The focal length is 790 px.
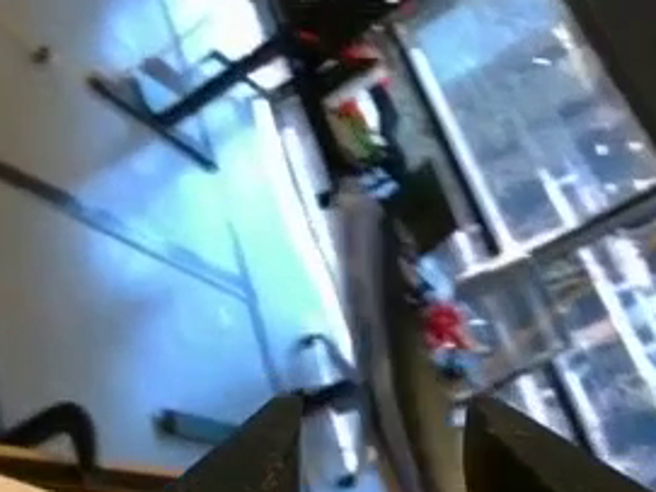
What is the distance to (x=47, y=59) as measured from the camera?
9.097 ft

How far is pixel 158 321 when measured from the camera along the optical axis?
2.611m

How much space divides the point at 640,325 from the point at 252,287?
1.683 m

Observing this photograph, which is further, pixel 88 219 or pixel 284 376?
pixel 284 376

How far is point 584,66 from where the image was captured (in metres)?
3.739

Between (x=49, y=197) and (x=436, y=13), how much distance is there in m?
2.543

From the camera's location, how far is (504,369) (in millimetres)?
3595

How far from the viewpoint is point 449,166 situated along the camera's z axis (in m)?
3.991

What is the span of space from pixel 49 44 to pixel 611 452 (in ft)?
9.139

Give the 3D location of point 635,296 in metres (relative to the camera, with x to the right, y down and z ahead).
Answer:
(1.337, 0.224, 3.434)

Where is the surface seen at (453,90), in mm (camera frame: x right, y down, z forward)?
(638, -786, 4063)

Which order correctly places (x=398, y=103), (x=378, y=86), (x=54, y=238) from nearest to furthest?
(x=54, y=238)
(x=378, y=86)
(x=398, y=103)

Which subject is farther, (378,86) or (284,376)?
(284,376)

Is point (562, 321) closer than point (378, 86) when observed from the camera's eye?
No

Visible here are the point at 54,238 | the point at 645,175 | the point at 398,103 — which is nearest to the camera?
the point at 54,238

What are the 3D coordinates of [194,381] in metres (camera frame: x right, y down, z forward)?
(-0.455, 0.462, 2.635)

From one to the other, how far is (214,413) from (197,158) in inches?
50.47

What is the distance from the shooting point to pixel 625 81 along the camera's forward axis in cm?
360.8

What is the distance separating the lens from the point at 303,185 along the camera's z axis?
4.440 m

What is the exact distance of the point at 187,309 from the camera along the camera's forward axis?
2.813 m

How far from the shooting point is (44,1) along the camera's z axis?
2.955 meters

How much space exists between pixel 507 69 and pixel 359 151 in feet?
5.663

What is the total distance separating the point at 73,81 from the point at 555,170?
7.152 feet
